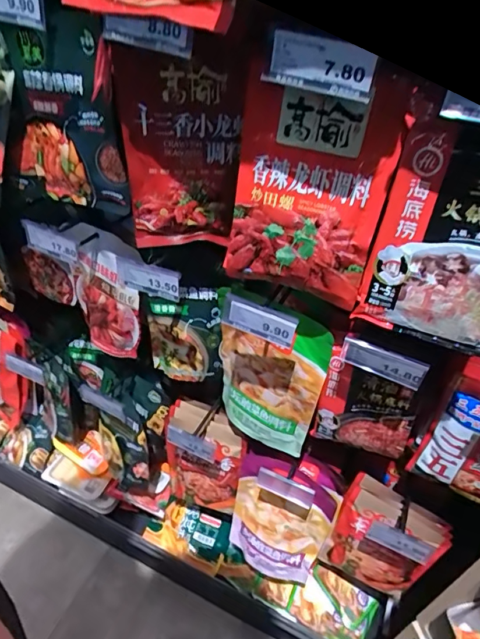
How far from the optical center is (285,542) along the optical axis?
35.54 inches

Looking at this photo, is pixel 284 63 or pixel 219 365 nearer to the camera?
pixel 284 63

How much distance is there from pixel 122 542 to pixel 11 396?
0.473 meters

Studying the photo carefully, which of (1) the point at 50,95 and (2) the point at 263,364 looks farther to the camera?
(2) the point at 263,364

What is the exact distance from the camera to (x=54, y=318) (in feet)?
3.740

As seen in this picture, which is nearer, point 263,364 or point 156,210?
point 156,210

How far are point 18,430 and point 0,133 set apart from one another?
82.7 cm

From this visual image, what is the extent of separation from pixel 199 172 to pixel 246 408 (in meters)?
0.404

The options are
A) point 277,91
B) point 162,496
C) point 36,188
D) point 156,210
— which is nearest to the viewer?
point 277,91

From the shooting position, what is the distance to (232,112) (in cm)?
53.7

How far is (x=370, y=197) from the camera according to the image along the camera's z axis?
0.490 meters

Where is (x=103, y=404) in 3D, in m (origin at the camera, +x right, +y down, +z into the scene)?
(-0.265, 0.166, 0.875)

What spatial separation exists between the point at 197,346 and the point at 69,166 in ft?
1.175

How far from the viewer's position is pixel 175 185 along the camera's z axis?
0.584m

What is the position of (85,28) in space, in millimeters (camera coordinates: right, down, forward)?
(-175, -328, 508)

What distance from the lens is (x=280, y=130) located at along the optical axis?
487 mm

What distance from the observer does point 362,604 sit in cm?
100.8

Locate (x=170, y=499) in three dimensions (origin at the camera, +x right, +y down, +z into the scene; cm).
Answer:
(-17.2, 44.7, 112.1)

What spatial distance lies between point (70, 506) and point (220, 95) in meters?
1.050

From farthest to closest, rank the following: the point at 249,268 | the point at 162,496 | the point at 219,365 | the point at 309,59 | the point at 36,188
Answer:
the point at 162,496, the point at 219,365, the point at 36,188, the point at 249,268, the point at 309,59

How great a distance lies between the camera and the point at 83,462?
43.93 inches

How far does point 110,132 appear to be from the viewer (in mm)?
566

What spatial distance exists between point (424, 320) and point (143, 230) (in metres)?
0.388
